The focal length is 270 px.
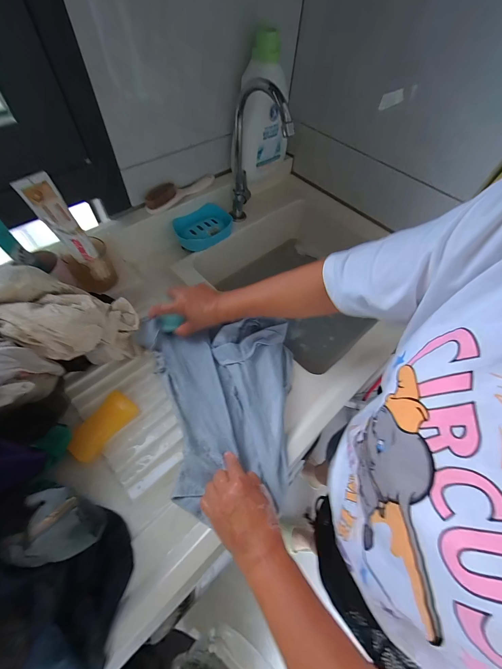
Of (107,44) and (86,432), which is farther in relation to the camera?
(107,44)

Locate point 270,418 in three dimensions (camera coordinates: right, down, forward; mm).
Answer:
(32, 135, 433)

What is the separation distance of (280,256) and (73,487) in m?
0.748

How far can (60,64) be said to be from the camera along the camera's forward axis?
0.414m

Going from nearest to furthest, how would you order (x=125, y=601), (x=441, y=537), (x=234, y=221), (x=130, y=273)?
1. (x=441, y=537)
2. (x=125, y=601)
3. (x=130, y=273)
4. (x=234, y=221)

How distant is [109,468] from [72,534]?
0.349 ft

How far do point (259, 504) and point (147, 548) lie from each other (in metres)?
0.172

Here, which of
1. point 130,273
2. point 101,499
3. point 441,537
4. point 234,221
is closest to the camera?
point 441,537

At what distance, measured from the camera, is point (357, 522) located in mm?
309

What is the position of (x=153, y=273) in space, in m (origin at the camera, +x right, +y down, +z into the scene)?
(-0.229, -0.142, 0.627)

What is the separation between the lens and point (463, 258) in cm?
21.7

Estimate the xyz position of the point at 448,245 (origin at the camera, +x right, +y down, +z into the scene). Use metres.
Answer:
(0.166, -0.075, 0.226)

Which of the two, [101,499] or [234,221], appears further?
[234,221]

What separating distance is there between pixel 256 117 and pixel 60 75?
0.359m

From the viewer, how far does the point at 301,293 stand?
15.81 inches

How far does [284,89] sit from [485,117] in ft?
1.415

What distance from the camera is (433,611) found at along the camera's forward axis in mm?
172

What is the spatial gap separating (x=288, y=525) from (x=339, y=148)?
50.66 inches

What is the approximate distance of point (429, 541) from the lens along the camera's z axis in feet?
0.580

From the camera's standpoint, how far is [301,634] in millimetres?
241

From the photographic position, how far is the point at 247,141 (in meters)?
0.652

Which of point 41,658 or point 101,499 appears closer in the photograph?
point 41,658

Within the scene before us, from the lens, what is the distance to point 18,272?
0.413m
